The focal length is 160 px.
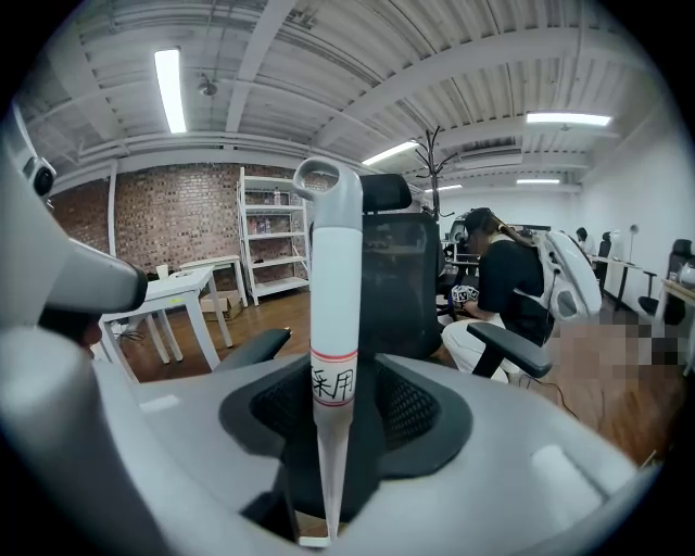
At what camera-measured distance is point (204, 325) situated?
59.4cm

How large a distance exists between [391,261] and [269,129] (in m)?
3.320

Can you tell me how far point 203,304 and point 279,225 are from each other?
1.824 m

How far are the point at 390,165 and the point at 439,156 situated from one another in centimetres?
130.8

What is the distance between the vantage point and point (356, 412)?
1.145 feet

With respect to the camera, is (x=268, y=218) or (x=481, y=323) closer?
(x=481, y=323)

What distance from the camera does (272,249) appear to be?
9.184 ft

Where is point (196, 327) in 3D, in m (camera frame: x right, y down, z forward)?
(-0.658, 0.236, 0.557)

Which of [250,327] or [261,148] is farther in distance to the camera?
[261,148]

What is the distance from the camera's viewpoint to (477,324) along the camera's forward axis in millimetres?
377

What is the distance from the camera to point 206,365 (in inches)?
39.39

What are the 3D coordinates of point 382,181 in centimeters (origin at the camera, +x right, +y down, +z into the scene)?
(16.7, -40.8, 66.0)

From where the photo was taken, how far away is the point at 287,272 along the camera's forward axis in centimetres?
302.1

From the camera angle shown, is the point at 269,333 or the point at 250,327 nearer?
the point at 269,333

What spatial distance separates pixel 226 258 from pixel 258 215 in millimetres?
973

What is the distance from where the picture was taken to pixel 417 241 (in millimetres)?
588

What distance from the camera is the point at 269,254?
2.789 m

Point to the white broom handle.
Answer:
(333,270)
